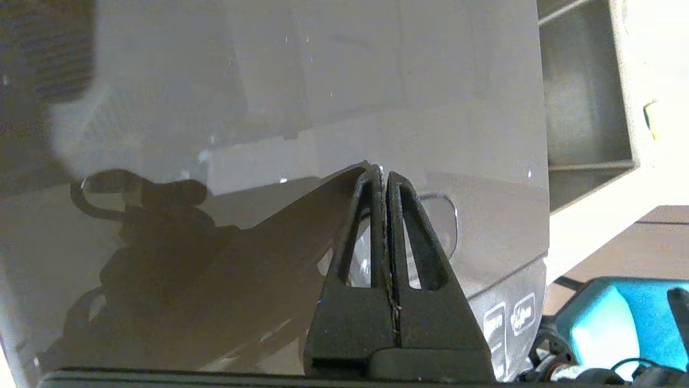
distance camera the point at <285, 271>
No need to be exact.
146 millimeters from the camera.
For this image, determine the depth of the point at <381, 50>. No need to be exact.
Roughly 168 millimeters from the viewpoint.
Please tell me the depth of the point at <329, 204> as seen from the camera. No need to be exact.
Roughly 156 millimeters.
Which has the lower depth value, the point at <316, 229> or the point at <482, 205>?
Going with the point at <316, 229>.
